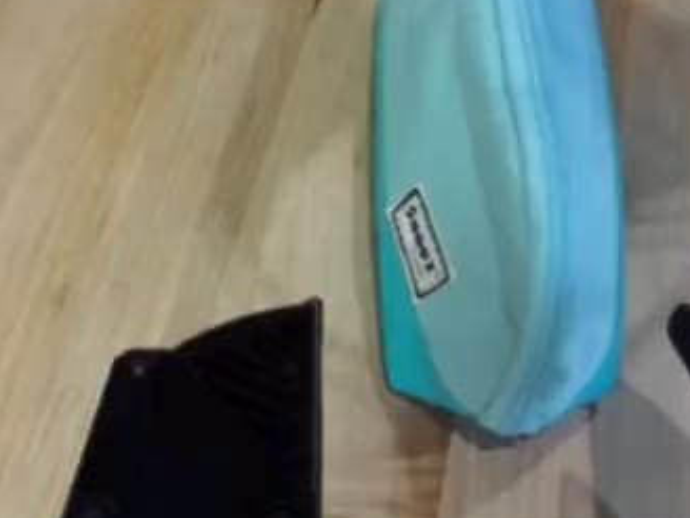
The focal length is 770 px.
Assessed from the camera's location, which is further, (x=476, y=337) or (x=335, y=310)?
(x=335, y=310)

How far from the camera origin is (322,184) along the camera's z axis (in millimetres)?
300

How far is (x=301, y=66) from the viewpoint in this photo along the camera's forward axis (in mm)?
326

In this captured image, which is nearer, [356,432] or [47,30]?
[356,432]

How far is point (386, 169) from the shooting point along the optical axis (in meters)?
0.254

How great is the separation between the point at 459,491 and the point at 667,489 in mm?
68

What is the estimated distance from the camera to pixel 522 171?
0.209 m

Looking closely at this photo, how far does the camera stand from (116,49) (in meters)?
0.327

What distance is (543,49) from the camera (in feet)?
0.723

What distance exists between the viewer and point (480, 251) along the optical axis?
217mm

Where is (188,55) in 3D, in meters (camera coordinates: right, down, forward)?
(-0.067, -0.087, 0.326)

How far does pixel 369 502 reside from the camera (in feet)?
0.816

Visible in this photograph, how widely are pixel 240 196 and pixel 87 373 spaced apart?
0.285 ft

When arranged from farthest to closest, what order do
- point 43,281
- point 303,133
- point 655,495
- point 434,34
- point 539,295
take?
point 303,133
point 43,281
point 655,495
point 434,34
point 539,295

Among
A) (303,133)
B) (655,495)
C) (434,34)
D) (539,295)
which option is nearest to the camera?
(539,295)

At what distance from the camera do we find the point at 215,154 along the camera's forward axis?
30.5 cm

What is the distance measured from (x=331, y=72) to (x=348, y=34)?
0.073 feet

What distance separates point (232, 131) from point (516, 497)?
0.574 feet

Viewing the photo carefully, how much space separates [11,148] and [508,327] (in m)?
0.211

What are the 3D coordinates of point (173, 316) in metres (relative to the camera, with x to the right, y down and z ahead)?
(-0.062, 0.021, 0.274)

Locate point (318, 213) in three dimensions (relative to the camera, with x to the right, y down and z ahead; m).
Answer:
(-0.010, -0.017, 0.295)

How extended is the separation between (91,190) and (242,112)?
0.224ft

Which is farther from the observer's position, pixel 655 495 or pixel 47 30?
pixel 47 30
